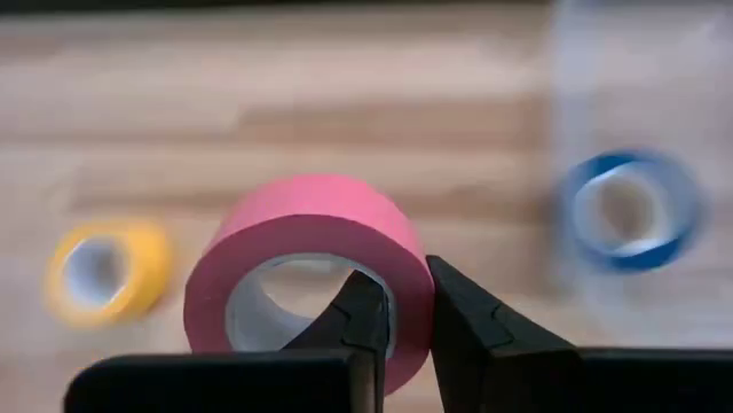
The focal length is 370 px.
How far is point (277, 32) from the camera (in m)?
0.253
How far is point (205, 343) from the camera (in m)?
0.089
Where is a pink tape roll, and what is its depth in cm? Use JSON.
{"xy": [318, 216], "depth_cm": 7.8}
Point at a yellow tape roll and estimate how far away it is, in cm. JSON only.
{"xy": [108, 277], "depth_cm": 24.4}
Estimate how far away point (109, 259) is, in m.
0.245
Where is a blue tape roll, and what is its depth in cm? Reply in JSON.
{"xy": [643, 254], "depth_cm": 19.3}
